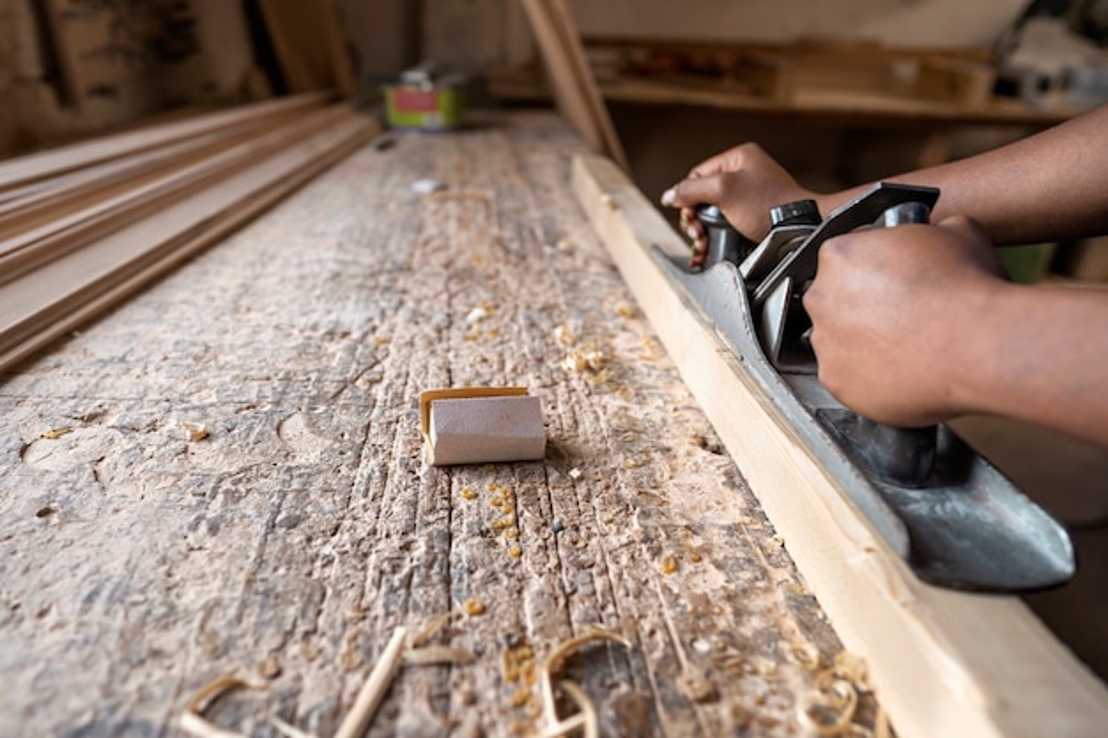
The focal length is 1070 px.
### Next: overall length of the white sandpaper block at pixel column 482, row 425. Tell me briefly.
2.4 in end to end.

### i need the depth for the white sandpaper block at pixel column 482, row 425
Answer in a sentence.
It's about 20.7 in away.

### Along the viewing direction, how far away is the hand plane? Answer in a sentence.
I'd estimate 19.3 in.

